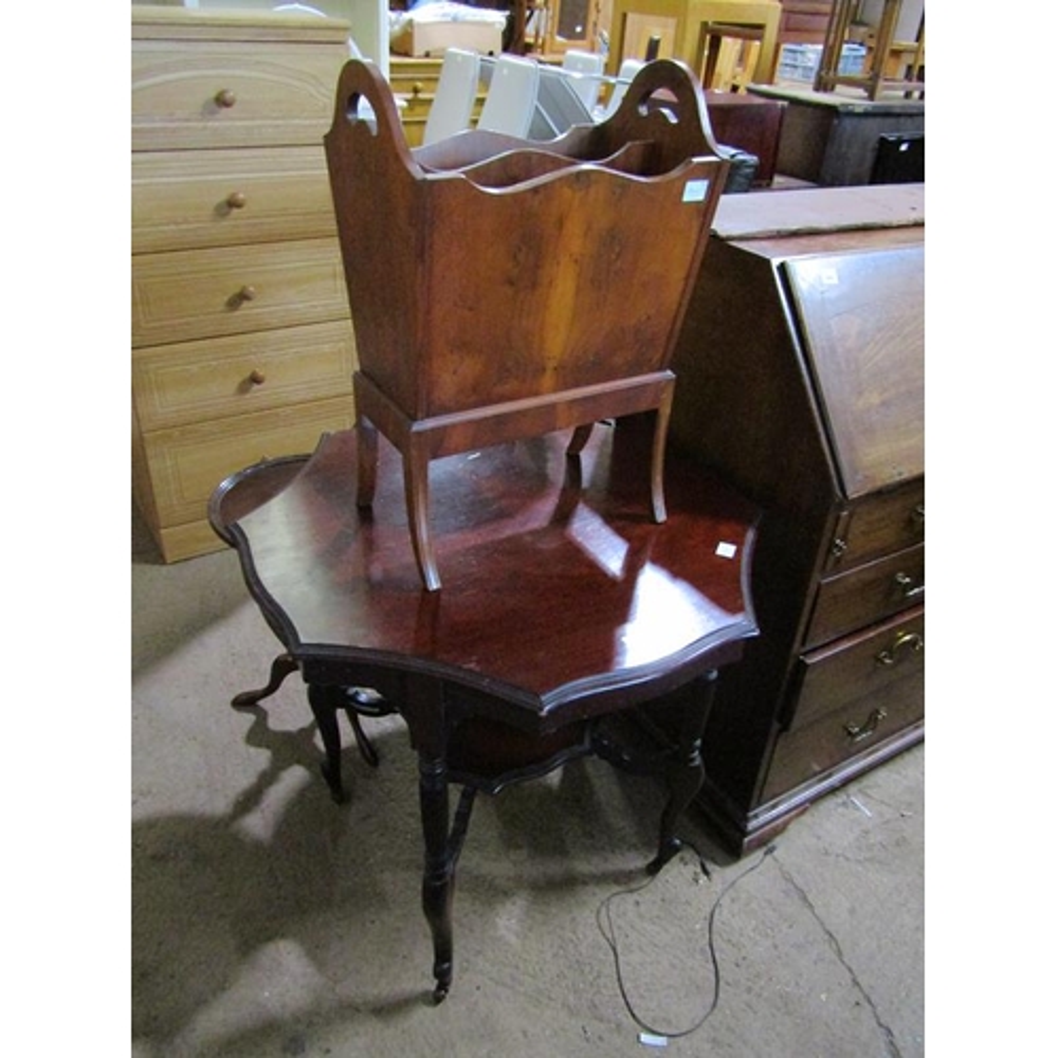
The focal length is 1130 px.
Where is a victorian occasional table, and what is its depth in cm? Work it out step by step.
Position in the image: (498, 616)
Endpoints: (252, 595), (756, 633)
Apparent size = sqrt((756 - 252)^2 + (633 - 595)^2) = 505 px
Actual size: about 69.0 cm
Distance = focal length * actual size / apparent size = 1130 * 69.0 / 505 = 154.4 cm
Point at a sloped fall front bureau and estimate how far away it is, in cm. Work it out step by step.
Position in the image: (817, 489)
Endpoints: (805, 807), (817, 191)
Apparent size = sqrt((817 - 805)^2 + (807 - 191)^2) = 616 px
Actual size: about 96.3 cm
Distance = focal length * actual size / apparent size = 1130 * 96.3 / 616 = 176.7 cm
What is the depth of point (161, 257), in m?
2.322
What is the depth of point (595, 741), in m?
1.751
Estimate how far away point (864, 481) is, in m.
1.650
